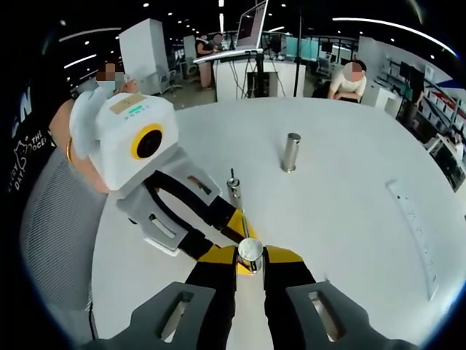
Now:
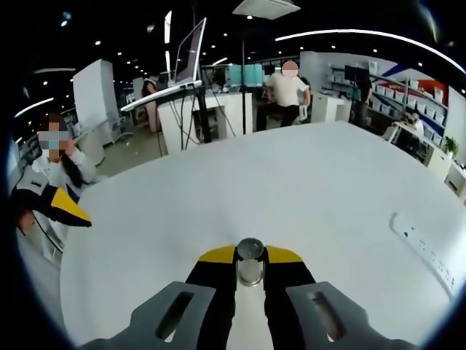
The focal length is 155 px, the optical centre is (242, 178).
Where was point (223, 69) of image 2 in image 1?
[280, 37]
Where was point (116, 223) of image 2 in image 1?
[188, 136]
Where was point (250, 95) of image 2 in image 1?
[303, 67]
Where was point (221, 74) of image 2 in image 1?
[277, 42]
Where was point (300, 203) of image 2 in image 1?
[322, 144]
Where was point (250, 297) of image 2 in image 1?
[277, 181]
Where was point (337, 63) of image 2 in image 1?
[395, 56]
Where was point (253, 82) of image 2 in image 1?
[308, 55]
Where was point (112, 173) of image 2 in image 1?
hidden
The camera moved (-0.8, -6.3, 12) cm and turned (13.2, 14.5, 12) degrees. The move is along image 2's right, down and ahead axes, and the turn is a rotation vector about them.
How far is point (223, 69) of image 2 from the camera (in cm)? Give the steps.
Match in image 1: (280, 37)
Lens distortion: too large to triangulate
Depth ≈ 391.0 cm
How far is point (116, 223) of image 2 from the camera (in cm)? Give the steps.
Match in image 1: (188, 136)
Lens distortion: too large to triangulate
Depth ≈ 18.8 cm
